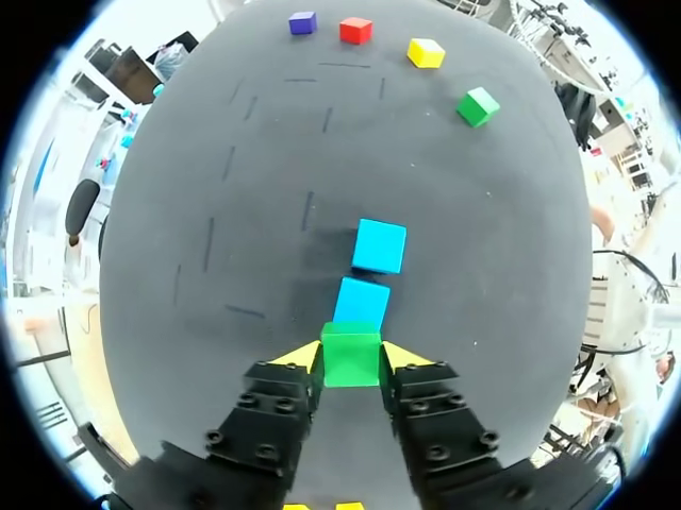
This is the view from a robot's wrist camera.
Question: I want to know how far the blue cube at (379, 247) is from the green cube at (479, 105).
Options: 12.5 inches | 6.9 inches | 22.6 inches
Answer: 6.9 inches

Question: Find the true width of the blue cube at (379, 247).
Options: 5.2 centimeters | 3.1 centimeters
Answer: 3.1 centimeters

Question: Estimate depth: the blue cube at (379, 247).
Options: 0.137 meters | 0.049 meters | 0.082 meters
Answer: 0.137 meters

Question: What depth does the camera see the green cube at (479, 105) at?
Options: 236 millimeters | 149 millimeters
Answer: 149 millimeters

